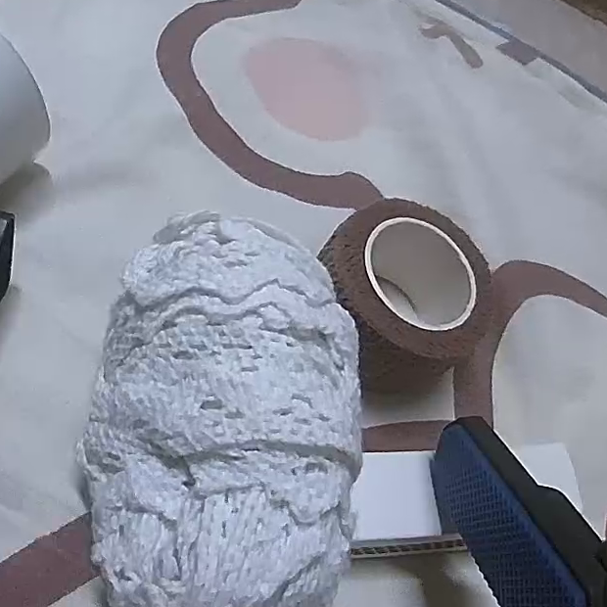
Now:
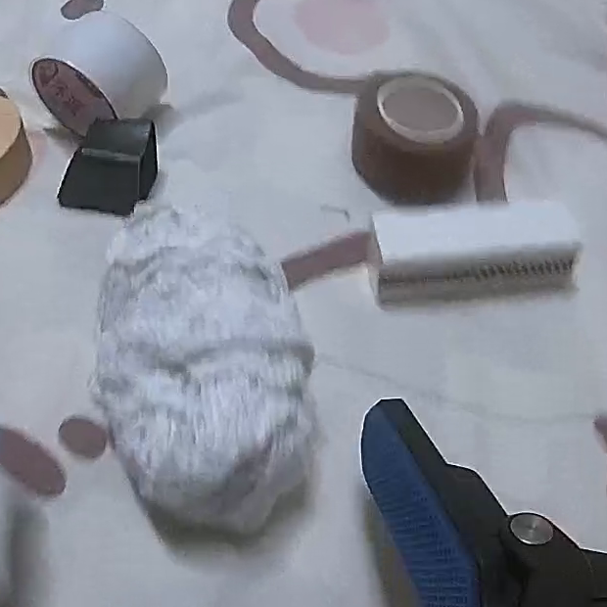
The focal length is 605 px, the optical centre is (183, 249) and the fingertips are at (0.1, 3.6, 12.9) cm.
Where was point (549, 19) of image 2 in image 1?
[566, 138]
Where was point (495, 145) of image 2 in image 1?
[489, 322]
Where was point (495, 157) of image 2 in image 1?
[486, 340]
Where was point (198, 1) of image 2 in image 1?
[122, 16]
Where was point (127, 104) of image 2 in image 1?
out of view
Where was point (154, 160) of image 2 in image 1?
[3, 272]
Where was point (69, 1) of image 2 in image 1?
out of view
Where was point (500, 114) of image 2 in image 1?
[503, 276]
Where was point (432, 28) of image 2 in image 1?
[425, 124]
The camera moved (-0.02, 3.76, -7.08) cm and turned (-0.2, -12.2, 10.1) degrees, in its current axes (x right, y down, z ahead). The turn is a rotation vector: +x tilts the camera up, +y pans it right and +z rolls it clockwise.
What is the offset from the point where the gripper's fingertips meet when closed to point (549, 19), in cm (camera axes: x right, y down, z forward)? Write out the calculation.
Match in image 1: (566, 138)
Lens distortion: too large to triangulate
Depth by eye ≈ 22.5 cm
Right of the camera ≈ 16.7 cm
Down from the camera ≈ -10.6 cm
Offset = (right, down, depth) - fingertips = (16.7, -10.6, 22.5) - (0.1, 3.6, 12.9) = (16.6, -14.2, 9.6) cm
Is that point where the fingertips would close? no
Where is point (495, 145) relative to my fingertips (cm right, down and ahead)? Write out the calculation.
Match in image 1: (489, 322)
Lens distortion: large, but it has little effect on this depth
With the camera's turn undone = (489, 322) rotated by (0.2, 12.2, -10.1) degrees = (682, 255)
Disparity in x = 682 - 495 = 187 px
Pixels from centre = 682 - 183 = 499 px
Depth = (focal length · move right - pixels from centre · move ahead) / disparity = (605 · (-0.02) - 499 · (-7.08)) / 187 = (-12.1 - (-3532.92)) / 187 = 3520.82 / 187 = 18.8 cm
Right of the camera ≈ 10.9 cm
Down from the camera ≈ -3.6 cm
Offset = (right, down, depth) - fingertips = (10.9, -3.6, 18.8) - (0.1, 3.6, 12.9) = (10.8, -7.2, 5.9) cm
Is that point where the fingertips would close? no
